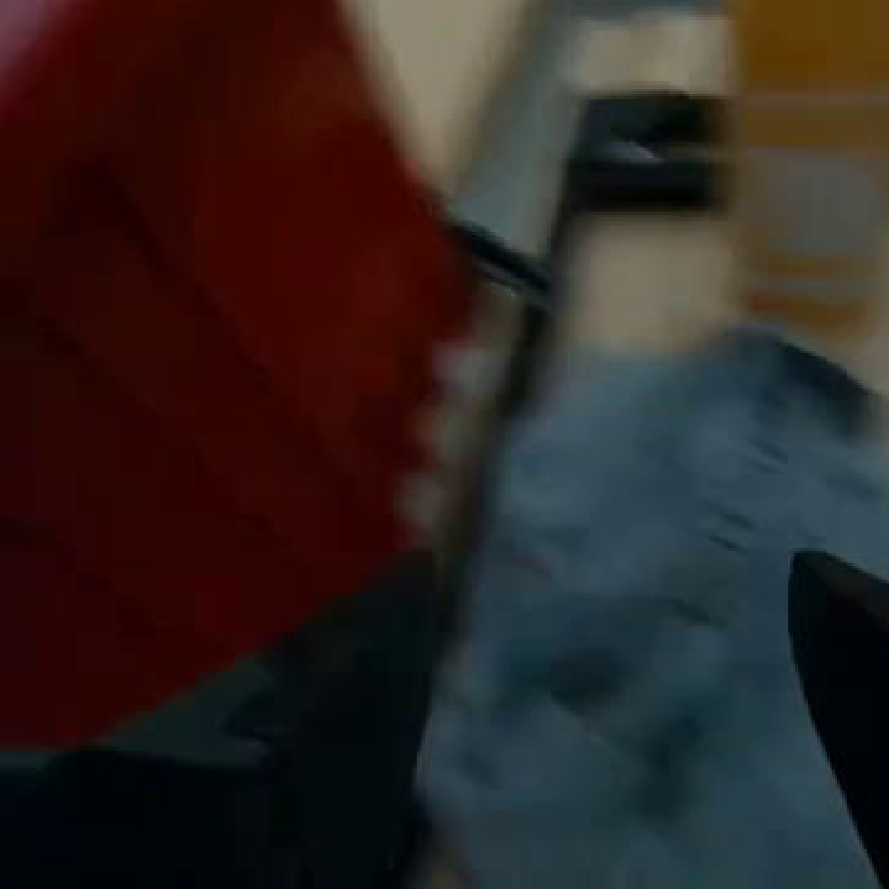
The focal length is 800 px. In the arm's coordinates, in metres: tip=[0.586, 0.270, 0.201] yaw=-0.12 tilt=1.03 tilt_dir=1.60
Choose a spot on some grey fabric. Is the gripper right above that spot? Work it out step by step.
Grey fabric: at (626, 769)
Spot straight below the gripper: (722, 849)
Offset right in the image ≈ -0.027 m
Offset up in the image ≈ 0.021 m
Image right, in the arm's axes = (cos(yaw), sin(yaw)) = (cos(-0.12), sin(-0.12)) = (0.993, -0.120)
Image up, in the arm's axes = (-sin(yaw), cos(yaw)) = (0.120, 0.993)
Move = offset right × image right + offset up × image up = -0.027 × (0.993, -0.120) + 0.021 × (0.120, 0.993) = (-0.024, 0.024) m
New position = tip + move = (0.586, 0.270) + (-0.024, 0.024) = (0.562, 0.294) m
Length of the move = √((-0.024)² + 0.024²) = 0.034 m
Lined up (within 0.02 m)? 0.034 ≥ 0.02, so no
